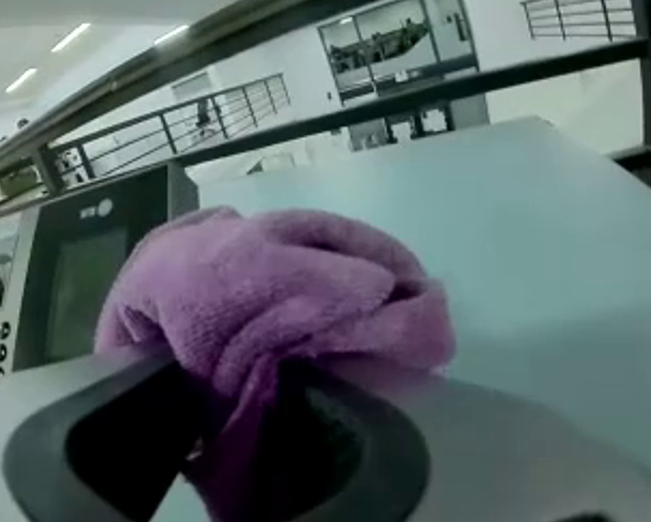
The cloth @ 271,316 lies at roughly 3.6in from the camera.
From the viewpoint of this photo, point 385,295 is 4.0in away.
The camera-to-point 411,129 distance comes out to 256.5in.
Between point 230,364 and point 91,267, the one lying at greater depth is point 91,267.
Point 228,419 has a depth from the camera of 3.7in.
